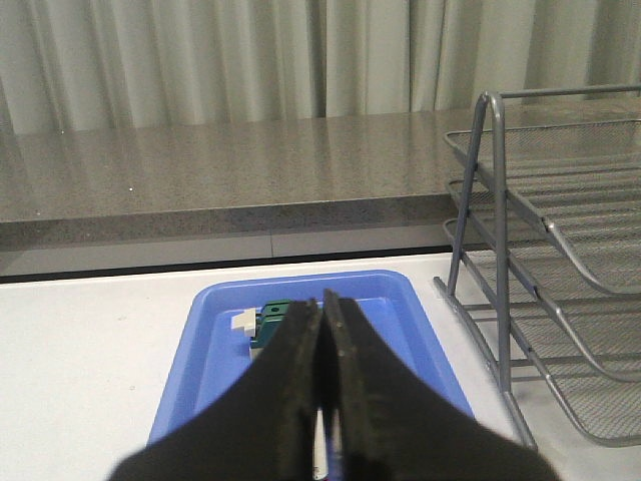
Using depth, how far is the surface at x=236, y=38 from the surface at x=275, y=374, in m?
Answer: 1.198
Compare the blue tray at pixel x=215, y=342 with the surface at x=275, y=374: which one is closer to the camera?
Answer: surface at x=275, y=374
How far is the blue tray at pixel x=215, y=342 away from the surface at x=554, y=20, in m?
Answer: 1.165
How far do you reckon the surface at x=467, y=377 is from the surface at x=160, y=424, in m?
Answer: 0.290
